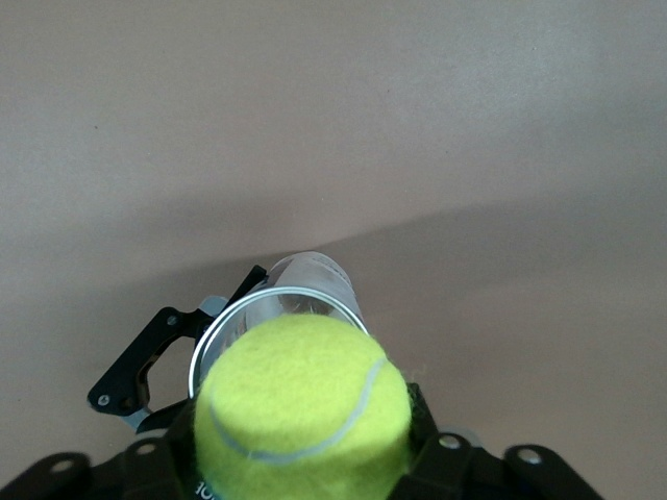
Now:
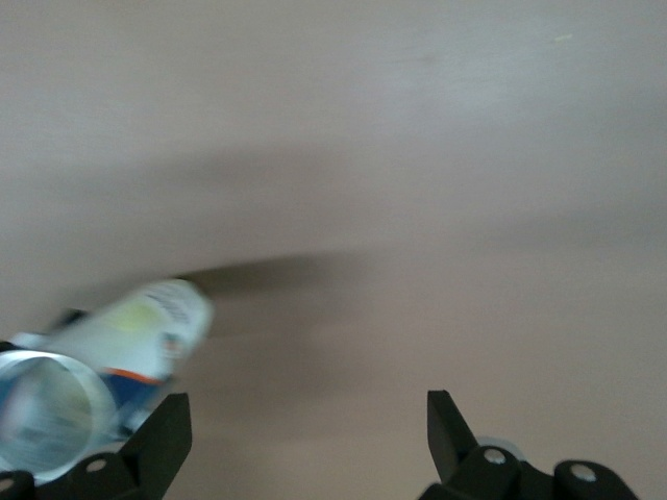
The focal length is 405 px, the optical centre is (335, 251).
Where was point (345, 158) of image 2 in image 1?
[508, 89]
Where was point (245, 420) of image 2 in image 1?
hidden
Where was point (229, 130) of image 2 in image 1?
[378, 69]
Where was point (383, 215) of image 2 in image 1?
[550, 150]
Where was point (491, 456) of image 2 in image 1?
on the gripper
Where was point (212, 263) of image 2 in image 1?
[359, 225]
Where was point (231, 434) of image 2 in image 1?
hidden
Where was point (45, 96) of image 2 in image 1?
[174, 52]
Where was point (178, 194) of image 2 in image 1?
[321, 149]
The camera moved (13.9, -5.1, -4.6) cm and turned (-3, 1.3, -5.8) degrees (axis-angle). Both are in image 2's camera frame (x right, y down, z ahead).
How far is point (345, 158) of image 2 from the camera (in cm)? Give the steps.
In image 1: (508, 89)
Lens distortion: small
Without the rotation = (508, 89) rotated by (3, -1.3, 5.8) degrees = (517, 84)
Disparity in x = 517 − 345 = 172 px
Pixels from centre = 517 − 335 = 182 px
Depth = (focal length × move right − pixels from centre × move ahead) / disparity = (405 × 13.9 − 182 × (-4.6)) / 172 = (5629.5 − (-837.2)) / 172 = 6466.7 / 172 = 37.6 cm
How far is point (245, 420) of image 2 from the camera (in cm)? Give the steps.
In image 1: hidden, so can't triangulate
Depth ≈ 45.7 cm
